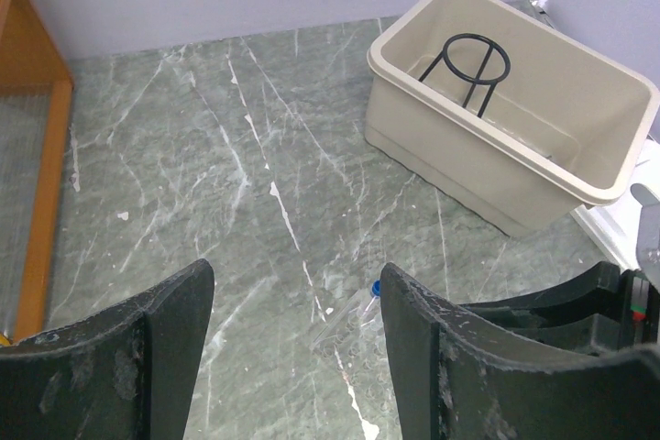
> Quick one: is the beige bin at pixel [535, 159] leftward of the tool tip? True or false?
false
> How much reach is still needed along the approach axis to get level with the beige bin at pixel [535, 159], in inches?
about 8.1 inches
